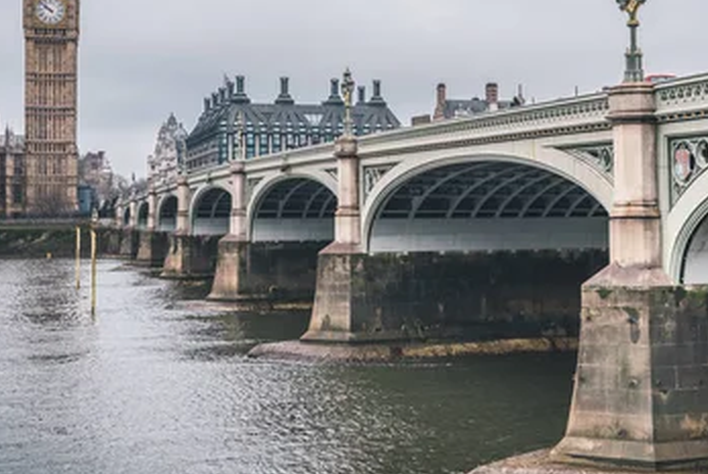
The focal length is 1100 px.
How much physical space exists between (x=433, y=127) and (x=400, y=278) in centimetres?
860

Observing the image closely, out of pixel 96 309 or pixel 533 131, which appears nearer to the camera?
pixel 533 131

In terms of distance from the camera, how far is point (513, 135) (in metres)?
30.8

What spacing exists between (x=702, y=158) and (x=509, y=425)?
386 inches

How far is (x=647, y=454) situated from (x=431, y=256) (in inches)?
894

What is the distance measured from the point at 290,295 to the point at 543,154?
36.3 meters

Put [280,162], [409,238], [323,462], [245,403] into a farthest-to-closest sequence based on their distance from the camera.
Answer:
[280,162] → [409,238] → [245,403] → [323,462]

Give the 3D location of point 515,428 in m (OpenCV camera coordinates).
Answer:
(4.21, 4.97, 28.82)

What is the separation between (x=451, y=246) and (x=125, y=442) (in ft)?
61.5

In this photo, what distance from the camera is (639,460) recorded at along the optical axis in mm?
21767

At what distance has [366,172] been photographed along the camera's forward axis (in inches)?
1724

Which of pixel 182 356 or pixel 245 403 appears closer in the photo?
pixel 245 403

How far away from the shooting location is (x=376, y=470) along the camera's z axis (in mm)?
25397

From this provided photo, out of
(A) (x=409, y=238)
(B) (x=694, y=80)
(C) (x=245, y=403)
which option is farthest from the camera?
(A) (x=409, y=238)

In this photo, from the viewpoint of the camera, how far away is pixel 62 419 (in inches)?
1271

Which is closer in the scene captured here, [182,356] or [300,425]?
[300,425]

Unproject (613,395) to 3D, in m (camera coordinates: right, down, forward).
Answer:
(5.29, 3.23, 22.40)

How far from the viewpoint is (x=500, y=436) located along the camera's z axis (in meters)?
28.0

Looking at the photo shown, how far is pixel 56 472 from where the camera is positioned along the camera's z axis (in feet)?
85.6

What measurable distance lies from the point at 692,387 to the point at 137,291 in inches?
2329

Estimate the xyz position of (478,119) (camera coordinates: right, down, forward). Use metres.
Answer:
(3.79, -3.57, 33.24)

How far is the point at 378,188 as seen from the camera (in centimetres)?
4170

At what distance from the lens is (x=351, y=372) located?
3859 cm
